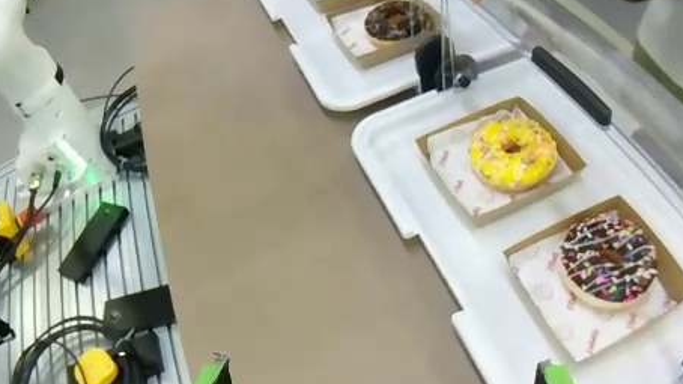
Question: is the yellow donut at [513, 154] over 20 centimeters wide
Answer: no

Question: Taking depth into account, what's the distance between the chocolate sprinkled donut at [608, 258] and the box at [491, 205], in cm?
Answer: 14.3

